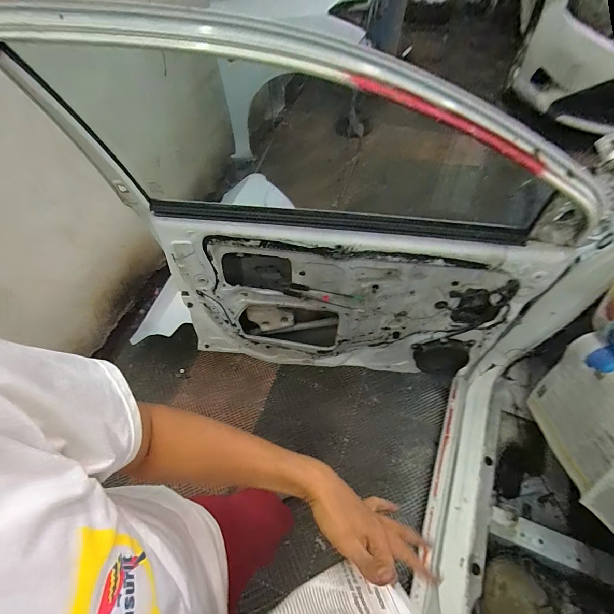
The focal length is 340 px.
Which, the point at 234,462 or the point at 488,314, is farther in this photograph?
the point at 488,314

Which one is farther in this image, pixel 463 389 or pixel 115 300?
pixel 115 300

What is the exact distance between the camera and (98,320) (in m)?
1.612

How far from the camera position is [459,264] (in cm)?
88.7

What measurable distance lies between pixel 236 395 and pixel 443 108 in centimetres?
136.0

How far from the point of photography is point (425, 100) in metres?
0.547

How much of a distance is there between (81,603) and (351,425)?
1415mm

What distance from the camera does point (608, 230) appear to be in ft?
2.962

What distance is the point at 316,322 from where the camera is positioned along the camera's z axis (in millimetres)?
1219

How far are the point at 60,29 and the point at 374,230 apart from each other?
63.7 centimetres

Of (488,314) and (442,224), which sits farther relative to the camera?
(488,314)

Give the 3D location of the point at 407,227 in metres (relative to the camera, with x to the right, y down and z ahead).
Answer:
(0.225, -0.176, 0.827)

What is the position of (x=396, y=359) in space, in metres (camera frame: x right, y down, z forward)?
(0.310, 0.195, 1.220)

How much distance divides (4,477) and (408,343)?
1092 mm

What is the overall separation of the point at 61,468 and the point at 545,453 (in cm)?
150.4

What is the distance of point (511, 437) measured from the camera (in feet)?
4.237

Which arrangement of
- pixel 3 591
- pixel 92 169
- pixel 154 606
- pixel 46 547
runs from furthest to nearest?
1. pixel 92 169
2. pixel 154 606
3. pixel 46 547
4. pixel 3 591

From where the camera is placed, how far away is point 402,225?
32.56 inches

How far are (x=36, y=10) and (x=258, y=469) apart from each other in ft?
2.095

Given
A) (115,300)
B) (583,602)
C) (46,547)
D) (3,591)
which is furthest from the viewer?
(115,300)

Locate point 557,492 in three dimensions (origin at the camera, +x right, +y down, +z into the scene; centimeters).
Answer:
(82.3, 62.4, 114.6)

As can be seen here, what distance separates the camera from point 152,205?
0.791 m

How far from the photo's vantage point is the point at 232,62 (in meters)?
1.573
